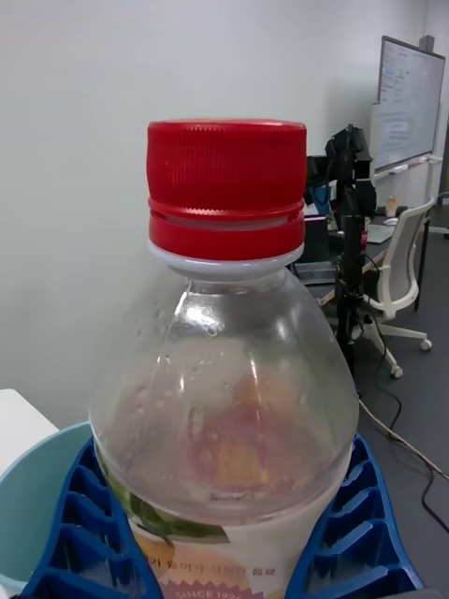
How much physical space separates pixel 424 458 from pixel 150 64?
2033 millimetres

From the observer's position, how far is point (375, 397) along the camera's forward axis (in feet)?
6.293

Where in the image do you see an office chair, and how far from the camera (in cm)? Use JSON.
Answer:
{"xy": [401, 270], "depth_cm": 203.4}

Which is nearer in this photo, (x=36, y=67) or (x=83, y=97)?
(x=36, y=67)

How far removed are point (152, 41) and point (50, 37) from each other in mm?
452

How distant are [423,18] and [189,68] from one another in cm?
349.7

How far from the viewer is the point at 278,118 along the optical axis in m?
2.262

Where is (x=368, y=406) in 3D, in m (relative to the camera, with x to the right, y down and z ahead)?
(0.749, 0.531, 1.857)

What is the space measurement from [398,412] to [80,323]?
156.3 cm

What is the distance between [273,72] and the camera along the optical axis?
214.3 centimetres

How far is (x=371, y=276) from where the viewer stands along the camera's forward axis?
210.8cm

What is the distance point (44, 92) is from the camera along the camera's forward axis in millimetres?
1262

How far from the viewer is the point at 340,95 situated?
276.4cm

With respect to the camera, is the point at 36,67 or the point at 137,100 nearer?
the point at 36,67

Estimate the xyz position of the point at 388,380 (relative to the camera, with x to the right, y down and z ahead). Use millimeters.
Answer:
(933, 434, 2028)

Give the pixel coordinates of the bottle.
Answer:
(224, 403)

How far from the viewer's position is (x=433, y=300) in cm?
285.5

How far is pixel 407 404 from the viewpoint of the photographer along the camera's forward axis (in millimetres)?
1844

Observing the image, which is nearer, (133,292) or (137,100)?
(137,100)
